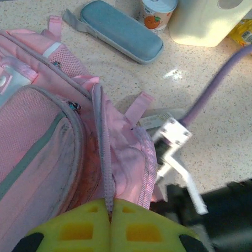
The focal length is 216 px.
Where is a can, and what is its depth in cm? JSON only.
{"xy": [157, 11], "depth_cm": 41.5}
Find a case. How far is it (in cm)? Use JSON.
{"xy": [116, 30], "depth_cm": 41.8}
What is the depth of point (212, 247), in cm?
15.5
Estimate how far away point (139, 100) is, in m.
0.41
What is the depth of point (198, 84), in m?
0.44
